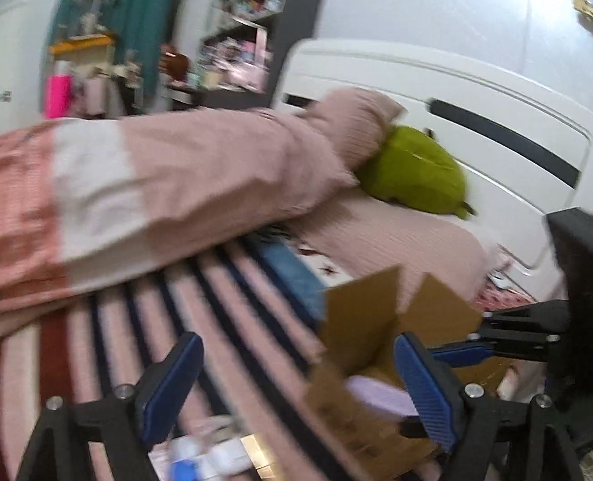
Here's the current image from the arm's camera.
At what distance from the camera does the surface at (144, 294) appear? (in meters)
roughly 0.427 m
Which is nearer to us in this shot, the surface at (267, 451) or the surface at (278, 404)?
the surface at (267, 451)
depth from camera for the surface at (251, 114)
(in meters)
roughly 0.587 m
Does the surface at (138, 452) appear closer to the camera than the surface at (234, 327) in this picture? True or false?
true
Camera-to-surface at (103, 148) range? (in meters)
roughly 0.421 m
